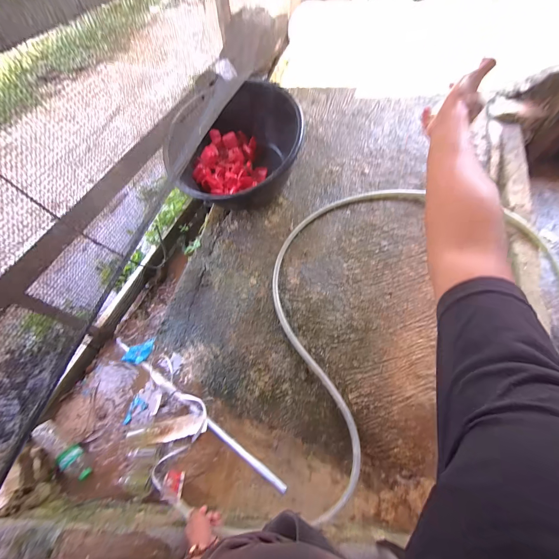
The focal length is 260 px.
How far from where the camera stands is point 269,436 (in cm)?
84.0

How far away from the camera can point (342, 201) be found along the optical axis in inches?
41.69

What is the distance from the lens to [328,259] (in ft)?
3.27

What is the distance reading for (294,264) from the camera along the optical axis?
1017 millimetres

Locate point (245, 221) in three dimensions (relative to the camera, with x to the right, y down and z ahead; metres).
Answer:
(-0.150, -0.252, 1.121)

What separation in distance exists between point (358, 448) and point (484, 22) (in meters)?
2.16

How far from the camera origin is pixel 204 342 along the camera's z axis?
993 mm

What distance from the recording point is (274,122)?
1.12m

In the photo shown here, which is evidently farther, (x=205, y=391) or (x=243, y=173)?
(x=243, y=173)

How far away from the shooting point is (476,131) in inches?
40.16

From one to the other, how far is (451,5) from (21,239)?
2.29 metres

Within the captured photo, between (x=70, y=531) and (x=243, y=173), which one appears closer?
(x=70, y=531)

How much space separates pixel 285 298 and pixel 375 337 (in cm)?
34.5

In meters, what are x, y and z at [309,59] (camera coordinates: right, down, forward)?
(0.165, -1.220, 1.425)

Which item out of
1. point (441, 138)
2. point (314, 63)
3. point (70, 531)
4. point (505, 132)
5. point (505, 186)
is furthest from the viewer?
point (314, 63)

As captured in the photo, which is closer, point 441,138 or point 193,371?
point 441,138

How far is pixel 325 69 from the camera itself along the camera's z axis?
141.9 centimetres

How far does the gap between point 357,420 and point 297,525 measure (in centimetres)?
46.8

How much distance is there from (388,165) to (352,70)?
2.568 feet

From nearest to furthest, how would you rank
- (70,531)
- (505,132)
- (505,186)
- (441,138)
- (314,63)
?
1. (441,138)
2. (70,531)
3. (505,186)
4. (505,132)
5. (314,63)

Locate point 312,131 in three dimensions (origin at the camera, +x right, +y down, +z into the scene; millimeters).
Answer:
(157, -704, 1216)

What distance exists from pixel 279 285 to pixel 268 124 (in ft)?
2.40

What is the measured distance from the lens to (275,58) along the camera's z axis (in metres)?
1.34
